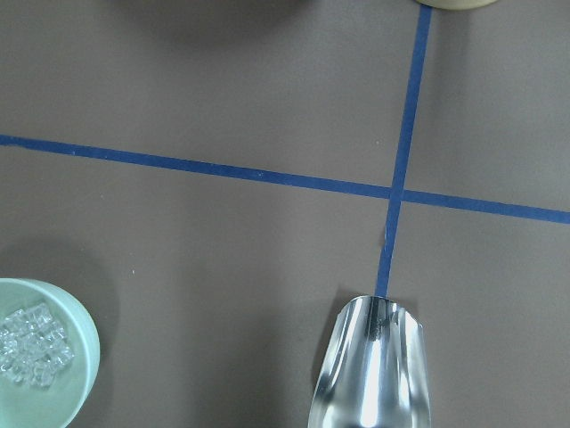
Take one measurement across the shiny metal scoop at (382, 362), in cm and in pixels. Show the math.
Physical size ≈ 8.4 cm
Edges: (323, 362), (425, 362)
Size in the image = 425 − 323 = 102 px
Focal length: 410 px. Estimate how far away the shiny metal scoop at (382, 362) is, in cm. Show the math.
Depth = focal length × physical size / size in the image = 410 × 8.4 / 102 = 33.8 cm
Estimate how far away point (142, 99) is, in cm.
36.4
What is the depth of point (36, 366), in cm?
37.1
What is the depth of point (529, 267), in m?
0.35
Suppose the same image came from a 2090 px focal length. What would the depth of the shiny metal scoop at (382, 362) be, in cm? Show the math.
Depth = focal length × physical size / size in the image = 2090 × 8.4 / 102 = 172.1 cm
